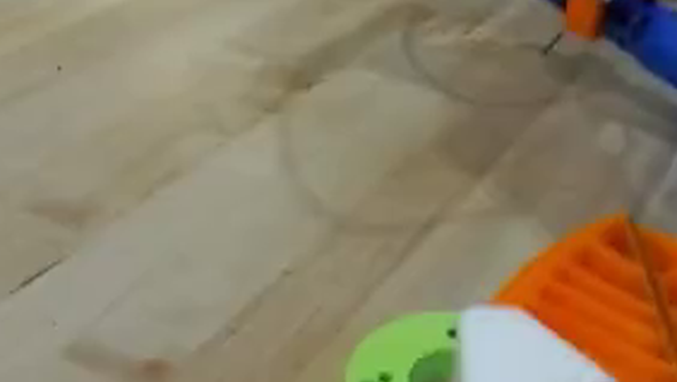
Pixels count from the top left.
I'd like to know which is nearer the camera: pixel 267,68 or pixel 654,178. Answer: pixel 654,178
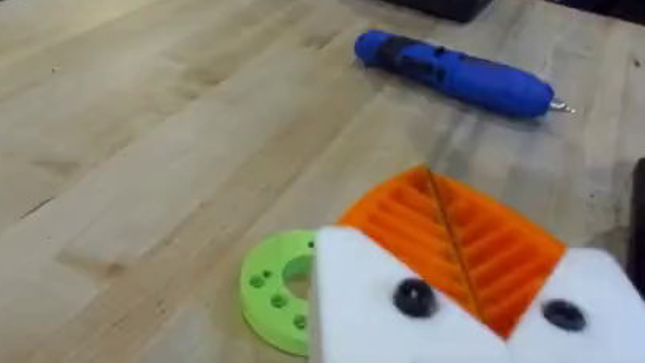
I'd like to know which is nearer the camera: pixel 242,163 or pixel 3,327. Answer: pixel 3,327
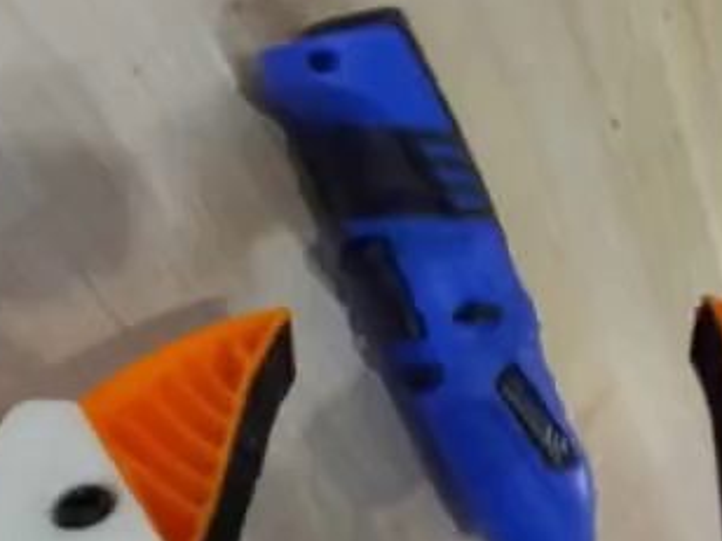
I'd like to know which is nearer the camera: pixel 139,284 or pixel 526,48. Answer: pixel 139,284
